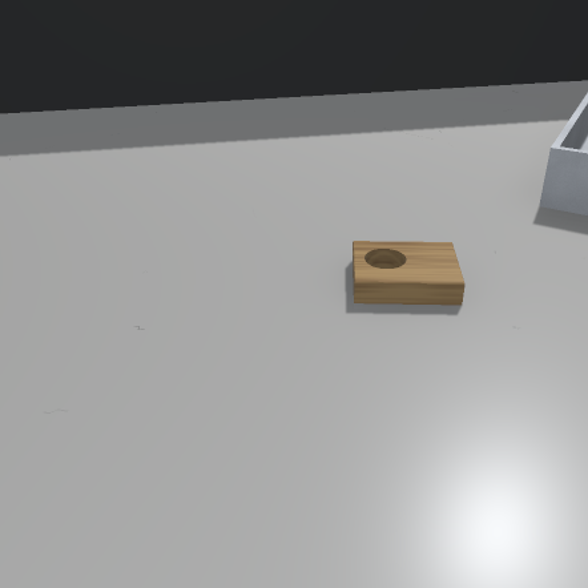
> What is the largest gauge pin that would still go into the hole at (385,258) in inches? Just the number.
1
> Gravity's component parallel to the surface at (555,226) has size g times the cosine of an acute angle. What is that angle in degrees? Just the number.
90
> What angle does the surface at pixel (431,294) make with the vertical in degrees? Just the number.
0
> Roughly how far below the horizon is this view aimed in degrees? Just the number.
32
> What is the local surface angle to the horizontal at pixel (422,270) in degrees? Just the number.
0
